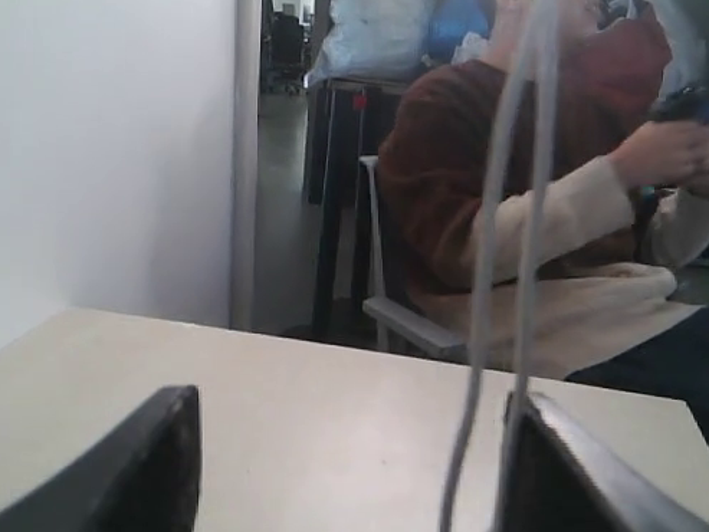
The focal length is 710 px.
closer one (the surface at column 74, row 516, the surface at column 307, row 460): The surface at column 74, row 516.
closer one (the surface at column 48, row 453, the surface at column 227, row 69): The surface at column 48, row 453.
closer one (the surface at column 167, row 269, the surface at column 112, row 299): The surface at column 112, row 299.
the surface at column 111, row 492 z-depth: 0.08 metres.
real distance the surface at column 111, row 492 to the surface at column 48, row 453: 0.55 metres.
